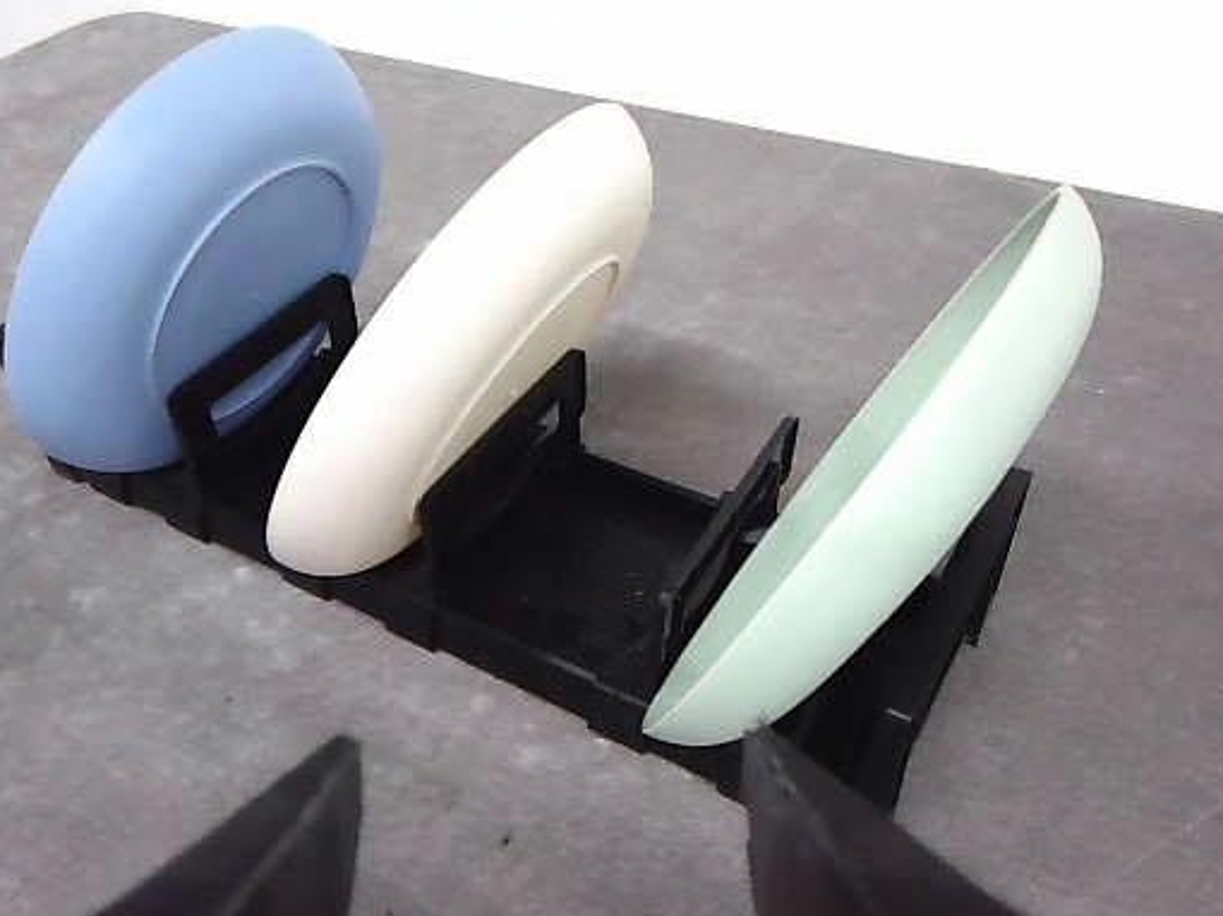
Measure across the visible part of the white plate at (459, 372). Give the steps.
Actual size: about 18.5 cm
Edge pixels: (277, 558), (643, 139)
Apparent size = sqrt((643 - 277)^2 + (558 - 139)^2) = 556 px
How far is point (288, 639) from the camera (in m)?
0.435
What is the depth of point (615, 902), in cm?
34.8
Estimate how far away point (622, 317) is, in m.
0.592
